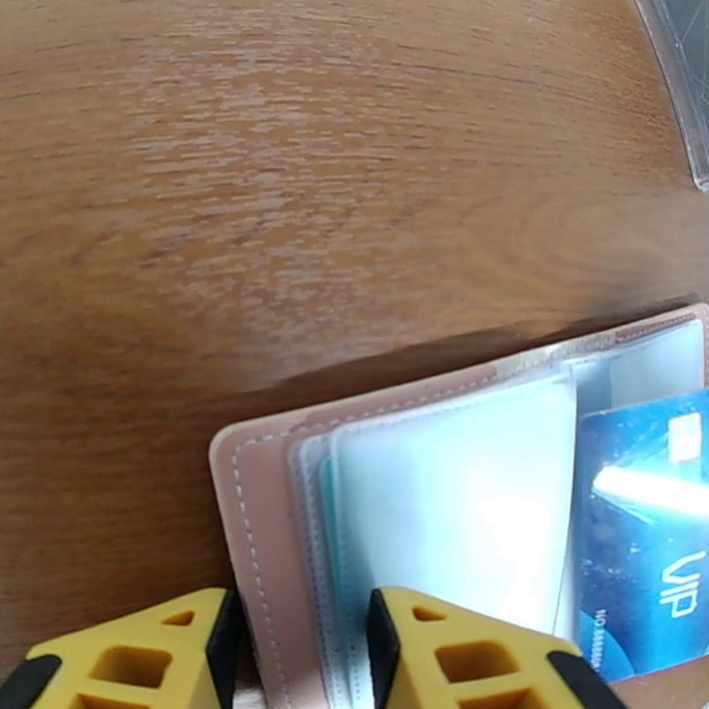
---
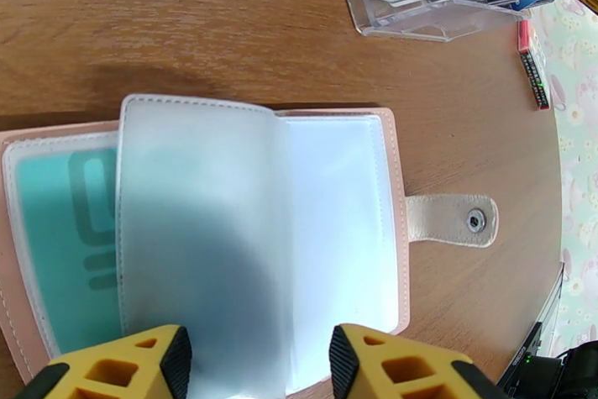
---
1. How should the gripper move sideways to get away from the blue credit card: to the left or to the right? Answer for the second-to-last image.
Left.
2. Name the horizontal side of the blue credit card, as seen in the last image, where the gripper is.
Right.
